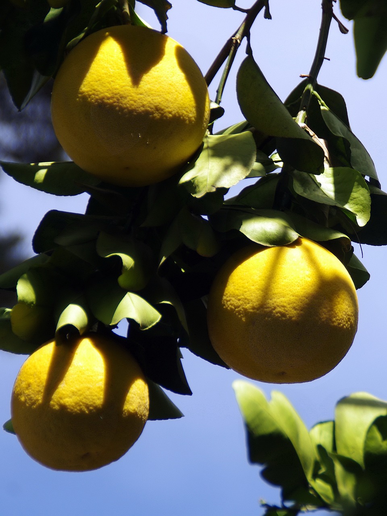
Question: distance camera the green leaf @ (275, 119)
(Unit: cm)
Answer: I'd say 65.8 cm.

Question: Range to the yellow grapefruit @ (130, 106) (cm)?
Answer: I'd say 61.5 cm.

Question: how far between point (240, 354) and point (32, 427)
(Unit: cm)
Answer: Roughly 15.0 cm.

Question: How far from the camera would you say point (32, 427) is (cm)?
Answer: I'd estimate 60.2 cm.

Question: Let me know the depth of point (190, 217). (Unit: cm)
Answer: 64.3 cm.

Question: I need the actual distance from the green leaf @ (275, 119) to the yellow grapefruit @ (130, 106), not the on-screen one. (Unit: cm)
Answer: Around 11.2 cm, point to point.

